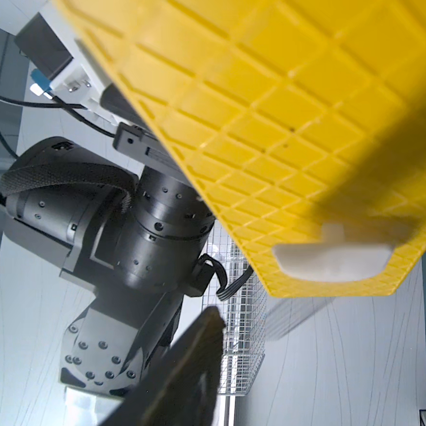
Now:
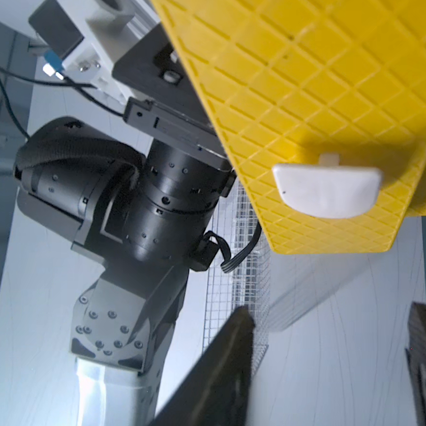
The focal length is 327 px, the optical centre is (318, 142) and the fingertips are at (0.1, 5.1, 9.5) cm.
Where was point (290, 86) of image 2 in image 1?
[291, 170]
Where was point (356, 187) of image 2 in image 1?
[363, 261]
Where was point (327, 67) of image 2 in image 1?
[333, 155]
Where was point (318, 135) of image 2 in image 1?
[321, 209]
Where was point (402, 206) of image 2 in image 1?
[409, 263]
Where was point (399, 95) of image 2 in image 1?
[414, 178]
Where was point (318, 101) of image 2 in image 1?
[322, 182]
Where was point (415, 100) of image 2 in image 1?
out of view
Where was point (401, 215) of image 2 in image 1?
[407, 269]
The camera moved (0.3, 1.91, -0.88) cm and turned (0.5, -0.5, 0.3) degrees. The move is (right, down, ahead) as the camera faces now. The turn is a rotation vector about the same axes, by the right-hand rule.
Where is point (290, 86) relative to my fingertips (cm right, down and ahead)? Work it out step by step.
In image 1: (291, 170)
Lens distortion: small
Without the rotation = (291, 170) rotated by (-0.5, 0.5, -0.3) degrees = (294, 173)
Disparity in y = 173 - 86 = 87 px
Pixels from centre = 173 - 142 = 31 px
Depth = (focal length · move down - pixels from centre · move ahead) / disparity = (327 · 1.91 - 31 · (-0.88)) / 87 = (624.57 - (-27.28)) / 87 = 651.85 / 87 = 7.5 cm
Right of the camera = (x - centre x) · depth / focal length = (290 - 318) · 7.5 / 327 = -0.6 cm
Down from the camera = (y - centre y) · depth / focal length = (86 - 142) · 7.5 / 327 = -1.3 cm
From the fingertips = (right, down, depth) - fingertips = (-0.6, -1.3, 7.5) - (0.1, 5.1, 9.5) = (-0.7, -6.4, -2.0) cm
Would the fingertips close on that exact spot? no
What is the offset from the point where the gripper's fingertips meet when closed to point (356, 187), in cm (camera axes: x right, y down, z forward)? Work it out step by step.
In image 1: (363, 261)
Lens distortion: small
Without the rotation = (363, 261) rotated by (-0.5, 0.5, -0.3) degrees = (367, 264)
Disparity in y = 264 - 187 = 77 px
Pixels from centre = 264 - 142 = 122 px
Depth = (focal length · move down - pixels from centre · move ahead) / disparity = (327 · 1.91 - 122 · (-0.88)) / 77 = (624.57 - (-107.36)) / 77 = 731.93 / 77 = 9.5 cm
Right of the camera = (x - centre x) · depth / focal length = (356 - 318) · 9.5 / 327 = 1.1 cm
Down from the camera = (y - centre y) · depth / focal length = (187 - 142) · 9.5 / 327 = 1.3 cm
From the fingertips = (right, down, depth) - fingertips = (1.1, 1.3, 9.5) - (0.1, 5.1, 9.5) = (1.0, -3.8, 0.0) cm
Would the fingertips close on that exact spot? no
